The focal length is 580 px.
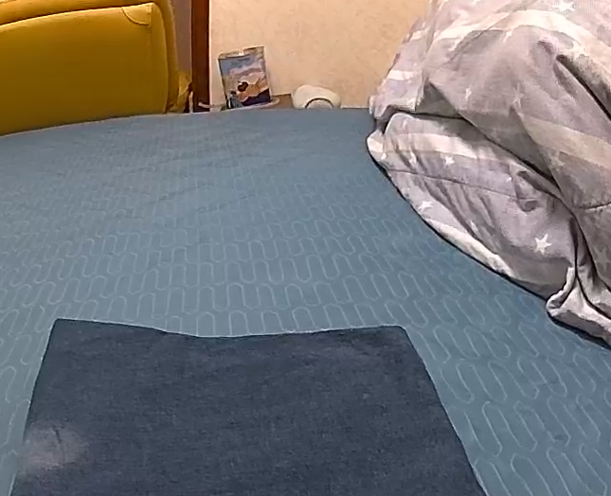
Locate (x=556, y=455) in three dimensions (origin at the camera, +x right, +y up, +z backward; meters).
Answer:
(0.208, -0.165, -0.427)

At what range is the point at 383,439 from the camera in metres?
0.39

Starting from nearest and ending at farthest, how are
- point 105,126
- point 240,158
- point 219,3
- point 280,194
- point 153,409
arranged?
point 153,409 → point 280,194 → point 240,158 → point 105,126 → point 219,3

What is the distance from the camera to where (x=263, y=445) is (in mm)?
381

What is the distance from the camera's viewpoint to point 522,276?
27.55 inches

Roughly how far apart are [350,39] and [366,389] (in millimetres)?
2172

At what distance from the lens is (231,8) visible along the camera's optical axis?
2.27 meters

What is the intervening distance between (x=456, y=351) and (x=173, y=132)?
1115mm

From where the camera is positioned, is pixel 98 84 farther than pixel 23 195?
Yes

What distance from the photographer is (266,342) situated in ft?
1.62

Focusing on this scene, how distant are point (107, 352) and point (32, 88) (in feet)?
4.88

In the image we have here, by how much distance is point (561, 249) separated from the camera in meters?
0.63

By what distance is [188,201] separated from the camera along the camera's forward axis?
0.97m

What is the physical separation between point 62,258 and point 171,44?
120.0 cm

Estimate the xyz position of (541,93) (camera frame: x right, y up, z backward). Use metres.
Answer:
(0.265, 0.191, -0.625)

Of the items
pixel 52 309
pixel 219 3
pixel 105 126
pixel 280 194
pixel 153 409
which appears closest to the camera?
pixel 153 409

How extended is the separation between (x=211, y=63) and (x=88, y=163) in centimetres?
124.8

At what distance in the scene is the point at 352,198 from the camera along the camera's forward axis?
0.99 meters

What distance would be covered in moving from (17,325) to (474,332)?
1.684ft

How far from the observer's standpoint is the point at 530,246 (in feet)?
2.21

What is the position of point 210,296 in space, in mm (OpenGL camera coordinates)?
(-109, -54, -665)

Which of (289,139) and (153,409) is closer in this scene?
(153,409)

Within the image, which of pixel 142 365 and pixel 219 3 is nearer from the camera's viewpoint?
pixel 142 365
